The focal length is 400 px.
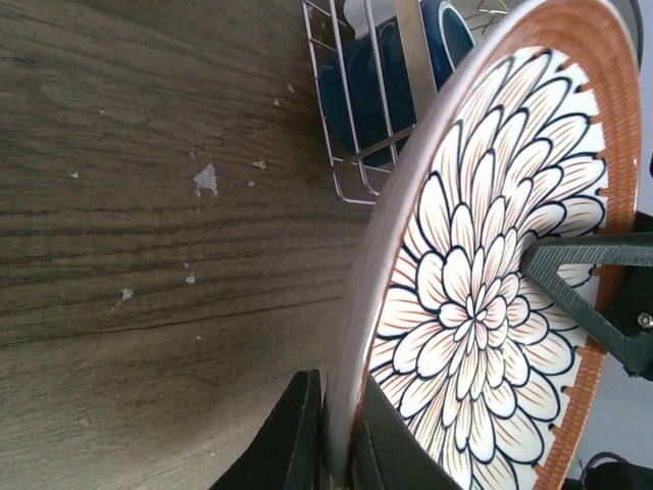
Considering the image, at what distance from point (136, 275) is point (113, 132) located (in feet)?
0.230

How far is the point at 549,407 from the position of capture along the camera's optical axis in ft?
0.645

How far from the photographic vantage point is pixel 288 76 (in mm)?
296

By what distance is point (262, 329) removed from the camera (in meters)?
0.238

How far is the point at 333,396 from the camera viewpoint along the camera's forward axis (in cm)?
7.0

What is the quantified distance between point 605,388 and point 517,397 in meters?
0.621

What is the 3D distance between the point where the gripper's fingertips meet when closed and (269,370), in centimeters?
15.1

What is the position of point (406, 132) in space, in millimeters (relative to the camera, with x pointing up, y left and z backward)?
(63, -41, -217)

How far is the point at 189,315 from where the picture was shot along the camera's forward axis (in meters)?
0.205

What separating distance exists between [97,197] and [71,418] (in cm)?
9.4

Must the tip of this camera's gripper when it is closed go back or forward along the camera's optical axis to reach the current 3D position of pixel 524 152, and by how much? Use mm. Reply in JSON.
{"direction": "forward", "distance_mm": 56}

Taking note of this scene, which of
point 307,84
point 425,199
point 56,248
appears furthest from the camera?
point 307,84

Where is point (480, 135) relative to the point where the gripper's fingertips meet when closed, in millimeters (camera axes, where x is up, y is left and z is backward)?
(71, -47, -32)

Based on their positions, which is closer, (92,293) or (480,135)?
(480,135)

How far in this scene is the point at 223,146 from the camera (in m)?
0.240

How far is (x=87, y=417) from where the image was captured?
163 mm

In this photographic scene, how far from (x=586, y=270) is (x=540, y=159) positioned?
74mm

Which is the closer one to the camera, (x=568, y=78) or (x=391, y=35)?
(x=568, y=78)

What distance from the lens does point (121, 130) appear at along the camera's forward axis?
0.195 m

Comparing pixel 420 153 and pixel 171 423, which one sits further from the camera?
pixel 171 423

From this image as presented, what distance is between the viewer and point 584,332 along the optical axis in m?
0.200

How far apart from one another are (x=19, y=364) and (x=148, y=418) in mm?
57

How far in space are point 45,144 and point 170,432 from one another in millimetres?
140

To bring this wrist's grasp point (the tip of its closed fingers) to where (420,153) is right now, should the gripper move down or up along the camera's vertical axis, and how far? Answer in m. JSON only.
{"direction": "up", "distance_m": 0.052}

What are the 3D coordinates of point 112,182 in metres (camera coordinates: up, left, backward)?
(0.031, 0.103, -0.187)

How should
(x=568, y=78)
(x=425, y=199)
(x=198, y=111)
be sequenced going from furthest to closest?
(x=198, y=111)
(x=568, y=78)
(x=425, y=199)

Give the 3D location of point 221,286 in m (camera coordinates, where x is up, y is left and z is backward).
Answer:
(-0.021, 0.060, -0.222)
